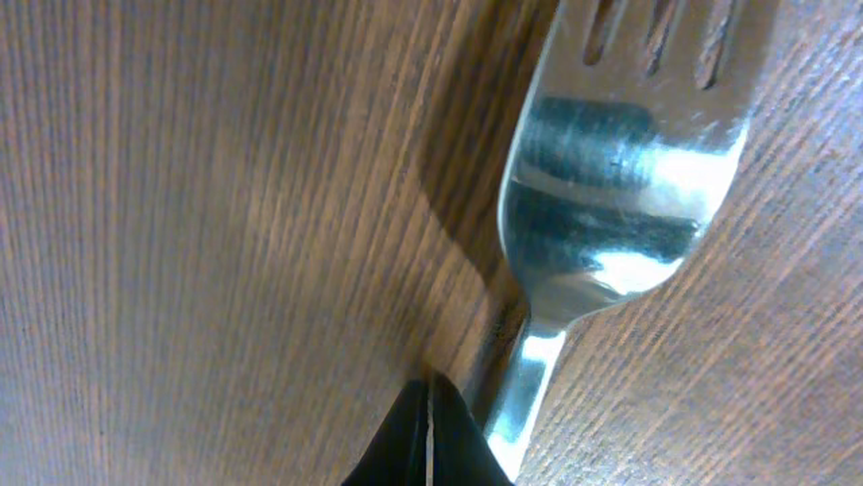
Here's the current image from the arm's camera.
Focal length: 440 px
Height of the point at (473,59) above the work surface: 0.0 cm
